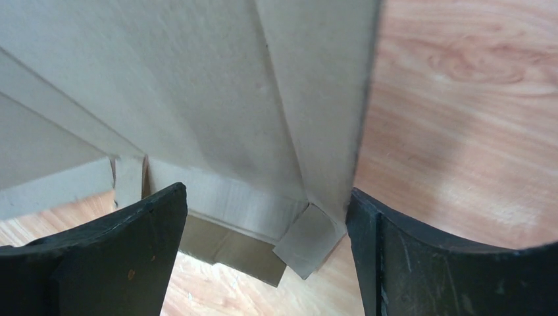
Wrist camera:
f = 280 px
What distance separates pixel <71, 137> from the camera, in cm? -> Around 20 centimeters
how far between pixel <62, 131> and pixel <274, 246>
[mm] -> Around 161 millimeters
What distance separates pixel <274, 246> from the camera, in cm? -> Around 18 centimeters
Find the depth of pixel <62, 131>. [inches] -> Around 7 inches
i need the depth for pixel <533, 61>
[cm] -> Around 15 centimeters
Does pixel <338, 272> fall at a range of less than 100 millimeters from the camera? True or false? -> False
